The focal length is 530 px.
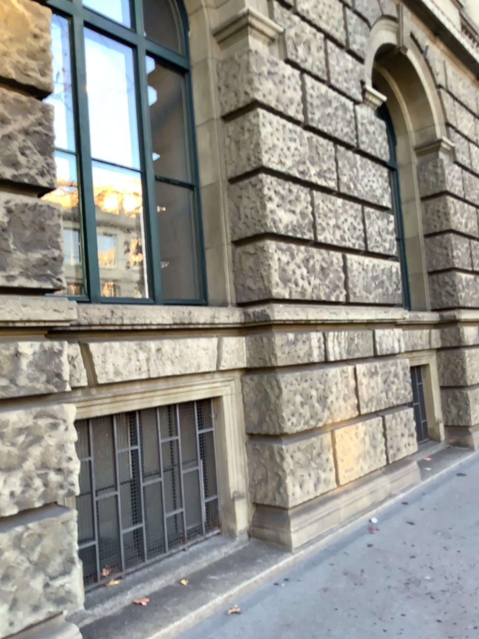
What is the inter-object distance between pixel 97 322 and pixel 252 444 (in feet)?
5.40

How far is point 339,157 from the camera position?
487cm

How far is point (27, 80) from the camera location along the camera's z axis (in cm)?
258

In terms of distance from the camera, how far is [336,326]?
454 cm

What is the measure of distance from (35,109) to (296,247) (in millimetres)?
2253

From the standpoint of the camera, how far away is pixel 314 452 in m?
4.15

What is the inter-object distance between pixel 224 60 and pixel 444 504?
13.6ft

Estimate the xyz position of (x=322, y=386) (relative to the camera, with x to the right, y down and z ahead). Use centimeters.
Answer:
(68, 61, 430)

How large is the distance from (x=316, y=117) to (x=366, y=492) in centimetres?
330

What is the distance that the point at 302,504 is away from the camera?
160 inches

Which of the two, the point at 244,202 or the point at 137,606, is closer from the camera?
the point at 137,606

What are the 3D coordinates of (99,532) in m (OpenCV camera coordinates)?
(-0.85, 1.34, 3.21)

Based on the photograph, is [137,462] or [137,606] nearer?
[137,606]

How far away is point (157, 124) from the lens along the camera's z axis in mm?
4734

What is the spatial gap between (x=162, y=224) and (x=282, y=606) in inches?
128

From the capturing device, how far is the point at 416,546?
378 centimetres

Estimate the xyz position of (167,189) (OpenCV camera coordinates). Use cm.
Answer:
(-66, -113, 484)

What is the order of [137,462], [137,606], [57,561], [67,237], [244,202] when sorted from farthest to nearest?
[244,202]
[137,462]
[137,606]
[67,237]
[57,561]

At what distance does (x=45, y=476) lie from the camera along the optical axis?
2449 millimetres

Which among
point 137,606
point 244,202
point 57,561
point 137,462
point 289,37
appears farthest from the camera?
point 289,37

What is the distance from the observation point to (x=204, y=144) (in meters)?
4.26

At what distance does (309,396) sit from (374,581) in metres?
1.37
